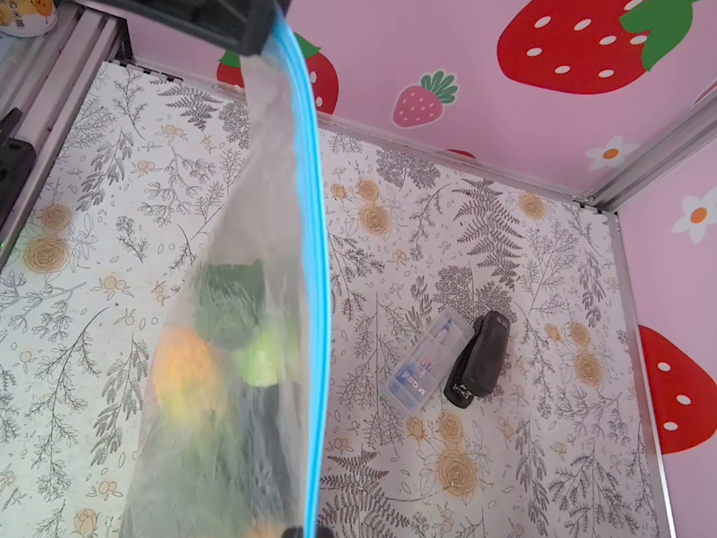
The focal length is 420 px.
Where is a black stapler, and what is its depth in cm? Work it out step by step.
Position in the image: (477, 360)
Edge pixels: (459, 407), (503, 315)
Apparent size = sqrt((503 - 459)^2 + (407 - 315)^2) = 102 px
True size: about 10.6 cm
Distance = focal length * true size / apparent size = 420 * 10.6 / 102 = 43.6 cm
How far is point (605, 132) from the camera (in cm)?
57.1
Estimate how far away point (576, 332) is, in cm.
51.8
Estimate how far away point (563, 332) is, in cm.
51.4
